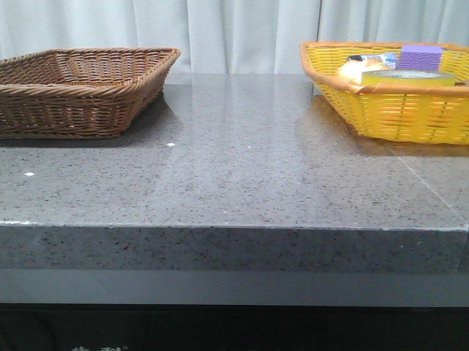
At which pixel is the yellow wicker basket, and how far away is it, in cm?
(430, 112), 34.4 cm
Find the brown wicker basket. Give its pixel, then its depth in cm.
(53, 93), 35.2 cm
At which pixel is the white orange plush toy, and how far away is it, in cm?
(351, 70), 58.3 cm
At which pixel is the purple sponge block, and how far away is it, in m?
(410, 57), 0.592 m
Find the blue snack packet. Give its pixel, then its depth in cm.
(388, 60), 63.4 cm
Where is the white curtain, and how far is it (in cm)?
(209, 36), 79.9 cm
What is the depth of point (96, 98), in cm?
36.0
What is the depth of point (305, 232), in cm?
25.1
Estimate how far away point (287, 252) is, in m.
0.258
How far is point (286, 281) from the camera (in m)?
0.294
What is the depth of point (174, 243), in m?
0.257
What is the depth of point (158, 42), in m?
0.812
